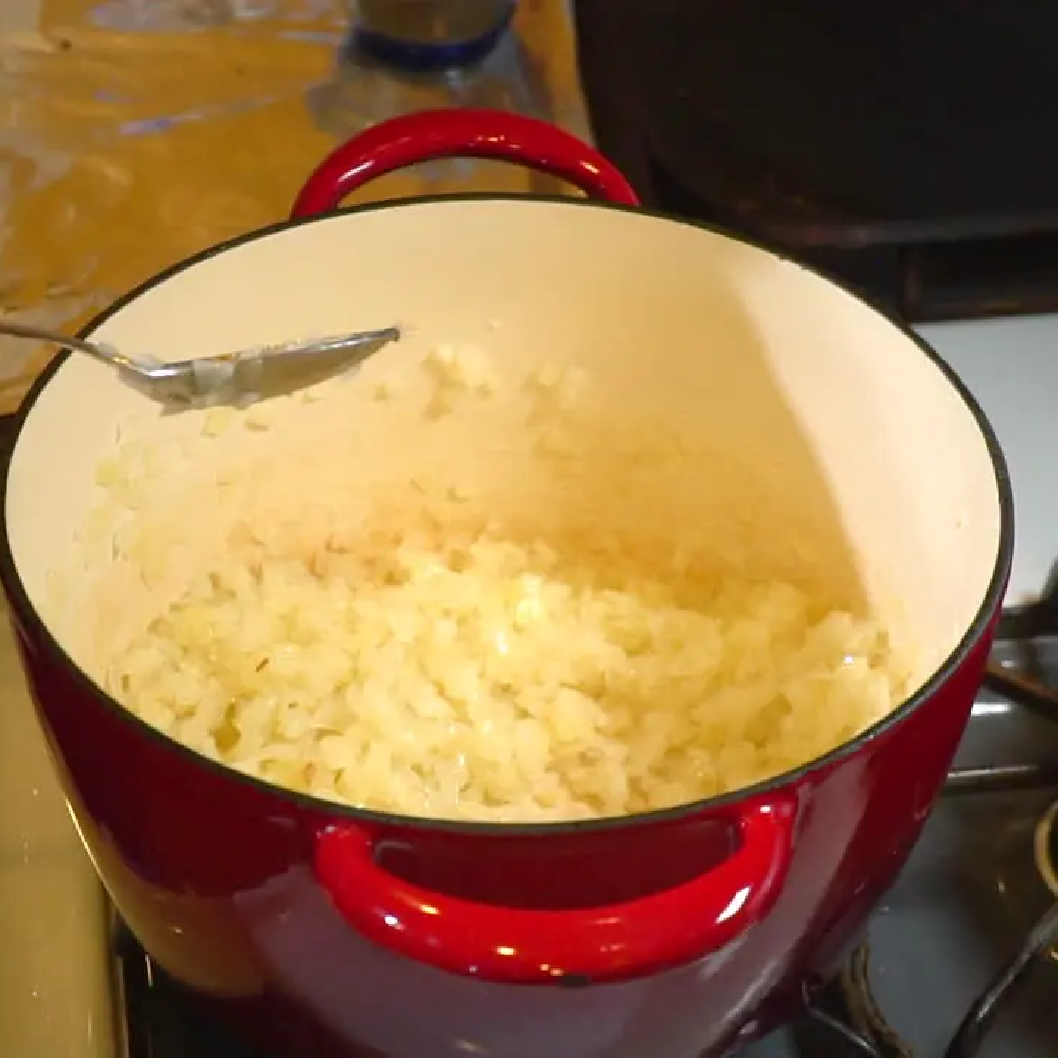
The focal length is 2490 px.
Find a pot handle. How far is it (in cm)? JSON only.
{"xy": [559, 930], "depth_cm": 47.7}
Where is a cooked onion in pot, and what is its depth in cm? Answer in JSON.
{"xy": [475, 660], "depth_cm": 64.9}
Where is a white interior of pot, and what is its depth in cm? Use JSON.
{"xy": [638, 423], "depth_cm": 67.6}
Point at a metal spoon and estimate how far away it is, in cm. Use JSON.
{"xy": [175, 376], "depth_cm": 61.3}
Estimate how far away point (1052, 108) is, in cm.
78.8
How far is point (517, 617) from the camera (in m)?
0.661
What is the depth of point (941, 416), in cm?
58.2
